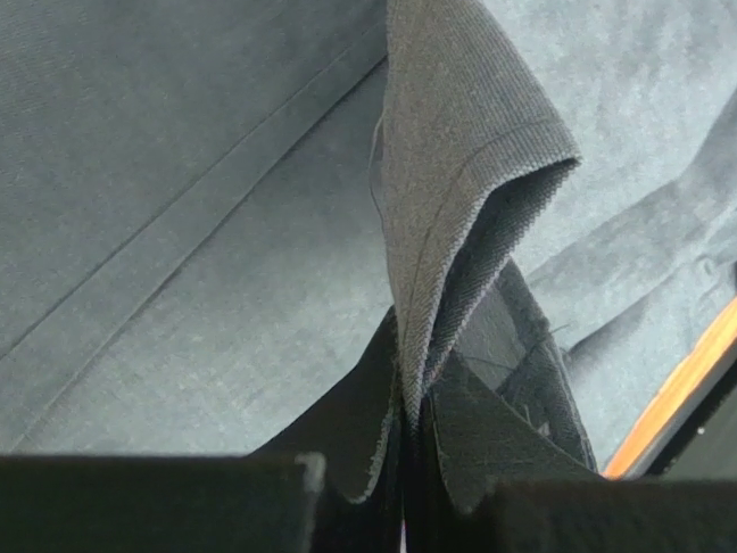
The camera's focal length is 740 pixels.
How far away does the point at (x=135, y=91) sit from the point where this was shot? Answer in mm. 199 mm
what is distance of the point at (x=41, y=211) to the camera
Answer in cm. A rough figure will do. 19 cm
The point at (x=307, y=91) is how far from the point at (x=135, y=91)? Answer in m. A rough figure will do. 0.05 m
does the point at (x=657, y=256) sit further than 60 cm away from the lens no
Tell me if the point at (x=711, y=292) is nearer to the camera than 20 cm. no
